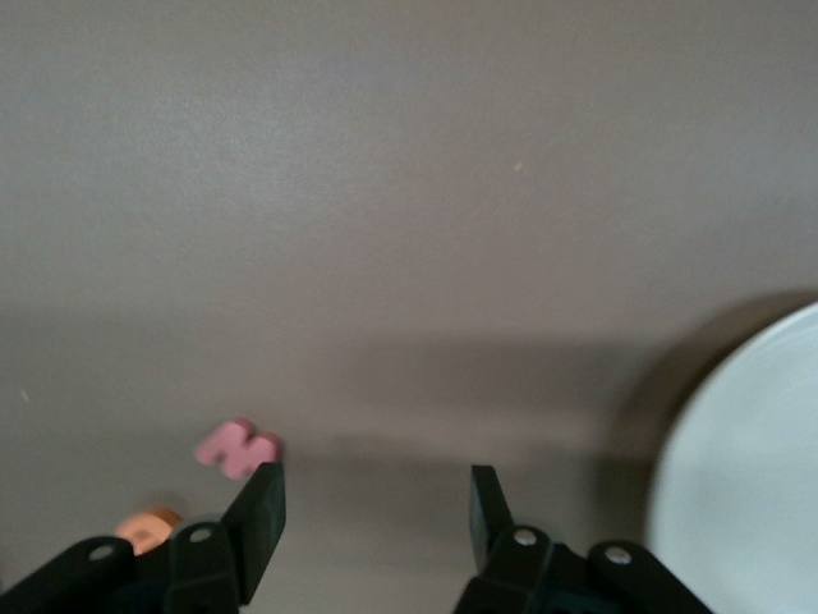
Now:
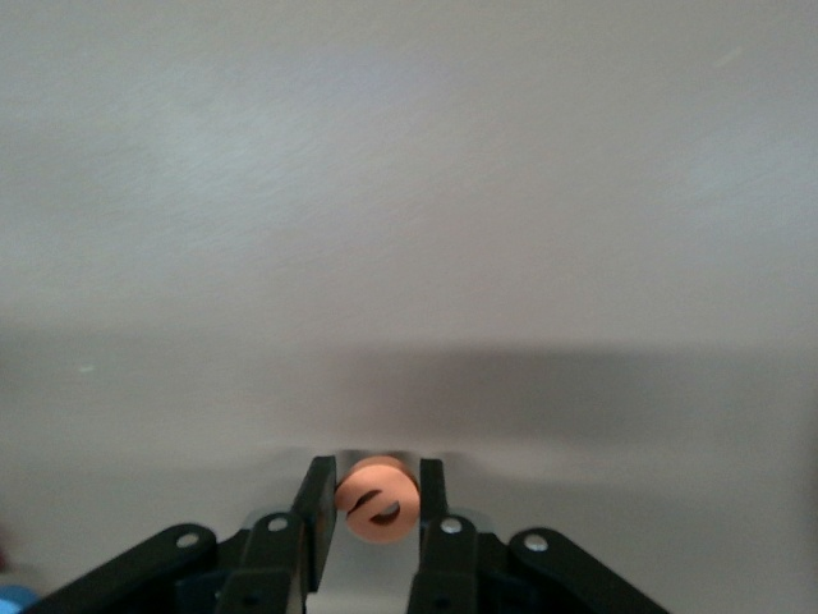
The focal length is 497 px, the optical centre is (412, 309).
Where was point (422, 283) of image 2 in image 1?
[278, 337]
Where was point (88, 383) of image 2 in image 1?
[22, 408]
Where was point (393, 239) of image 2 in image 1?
[255, 303]
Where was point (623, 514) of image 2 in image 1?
[435, 517]
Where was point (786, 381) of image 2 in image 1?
[561, 418]
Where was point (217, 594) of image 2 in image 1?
on the gripper
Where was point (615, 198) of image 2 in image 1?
[427, 275]
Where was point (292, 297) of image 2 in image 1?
[178, 345]
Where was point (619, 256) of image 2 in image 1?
[430, 320]
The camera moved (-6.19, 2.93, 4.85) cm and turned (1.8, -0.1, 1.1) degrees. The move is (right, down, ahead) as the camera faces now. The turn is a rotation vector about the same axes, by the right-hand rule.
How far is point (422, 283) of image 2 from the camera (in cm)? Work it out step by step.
In image 1: (278, 337)
Lens distortion: small
Without the rotation = (278, 337) rotated by (-1.8, 0.1, -1.1) degrees = (279, 355)
Shift in x = 279 - 422 = -143 px
Pixels from centre = 279 - 412 = -133 px
Depth = (focal length · move right - pixels from centre · move ahead) / shift = (497 · (-6.19) - (-133) · 4.85) / (-143) = (-3076.43 - (-645.05)) / (-143) = -2431.38 / (-143) = 17.0 cm
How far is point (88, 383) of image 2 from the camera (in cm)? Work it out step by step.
In image 1: (22, 408)
Lens distortion: small
Without the rotation = (22, 408) rotated by (-1.8, 0.1, -1.1) degrees = (23, 432)
Shift in x = 23 - 88 = -65 px
Pixels from centre = 23 - 412 = -389 px
Depth = (focal length · move right - pixels from centre · move ahead) / shift = (497 · (-6.19) - (-389) · 4.85) / (-65) = (-3076.43 - (-1886.65)) / (-65) = -1189.78 / (-65) = 18.3 cm
